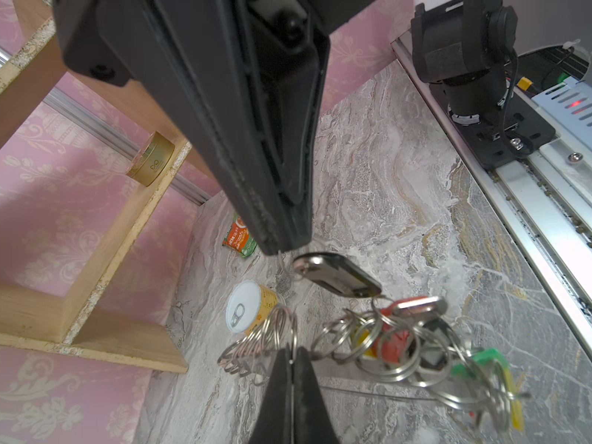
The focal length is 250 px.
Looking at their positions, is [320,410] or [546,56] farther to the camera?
[546,56]

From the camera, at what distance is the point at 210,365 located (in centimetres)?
45.9

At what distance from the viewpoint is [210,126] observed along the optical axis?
0.212 feet

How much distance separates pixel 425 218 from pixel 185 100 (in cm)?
33.0

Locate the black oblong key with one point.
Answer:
(337, 275)

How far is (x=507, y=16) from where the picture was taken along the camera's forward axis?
234 mm

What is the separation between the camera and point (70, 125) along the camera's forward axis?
64.9 cm

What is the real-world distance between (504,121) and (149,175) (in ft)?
1.802

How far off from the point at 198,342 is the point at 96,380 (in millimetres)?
228

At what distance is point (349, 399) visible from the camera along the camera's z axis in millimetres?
287

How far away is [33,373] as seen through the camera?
1.486 ft

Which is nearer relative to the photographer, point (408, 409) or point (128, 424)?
point (408, 409)

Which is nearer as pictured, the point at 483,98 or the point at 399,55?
the point at 483,98

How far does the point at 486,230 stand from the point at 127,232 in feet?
1.653

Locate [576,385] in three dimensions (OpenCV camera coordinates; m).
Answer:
(0.212, 0.115, 0.192)

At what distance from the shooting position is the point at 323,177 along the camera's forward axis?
499 millimetres

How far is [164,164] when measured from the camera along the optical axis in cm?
46.4

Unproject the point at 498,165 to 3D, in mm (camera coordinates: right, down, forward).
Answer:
(237, -63, 294)
